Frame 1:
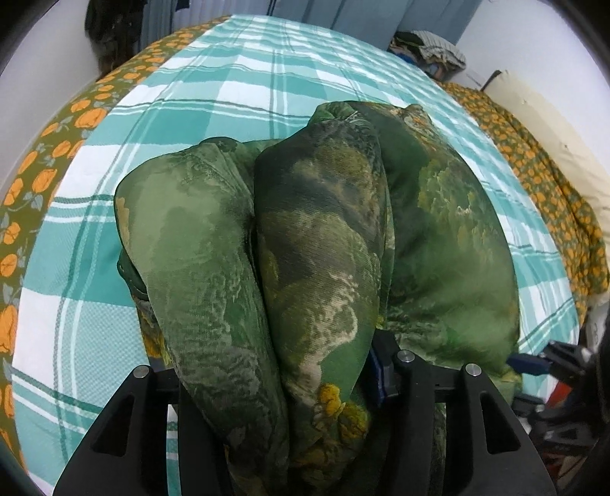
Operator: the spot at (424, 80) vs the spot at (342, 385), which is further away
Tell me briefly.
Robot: That would be the spot at (424, 80).
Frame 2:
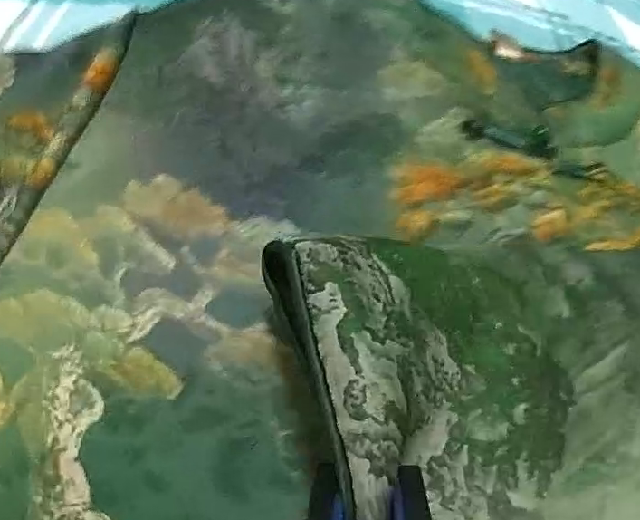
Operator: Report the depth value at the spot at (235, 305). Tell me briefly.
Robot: Looks like 15.8cm.
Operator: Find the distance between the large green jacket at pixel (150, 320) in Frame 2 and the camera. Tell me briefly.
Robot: It's 15.1cm away.
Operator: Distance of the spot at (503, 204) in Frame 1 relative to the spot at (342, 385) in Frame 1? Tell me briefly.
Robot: Looks like 60.9cm.
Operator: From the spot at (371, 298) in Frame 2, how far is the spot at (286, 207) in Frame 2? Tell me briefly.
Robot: Approximately 7.2cm.
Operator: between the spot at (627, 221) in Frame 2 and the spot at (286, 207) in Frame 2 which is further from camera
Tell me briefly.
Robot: Farther: the spot at (627, 221) in Frame 2
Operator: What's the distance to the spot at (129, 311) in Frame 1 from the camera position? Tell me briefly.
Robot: Looks like 12.7cm.
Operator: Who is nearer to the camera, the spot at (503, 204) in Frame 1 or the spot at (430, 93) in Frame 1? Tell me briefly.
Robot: Closer: the spot at (503, 204) in Frame 1
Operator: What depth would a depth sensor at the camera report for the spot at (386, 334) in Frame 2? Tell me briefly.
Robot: About 11.6cm.
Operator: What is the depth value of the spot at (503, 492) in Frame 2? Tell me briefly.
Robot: Its depth is about 11.7cm.
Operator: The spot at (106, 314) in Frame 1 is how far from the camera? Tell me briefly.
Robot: Its depth is about 11.9cm.
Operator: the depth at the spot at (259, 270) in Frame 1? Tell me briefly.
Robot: Approximately 8.2cm.
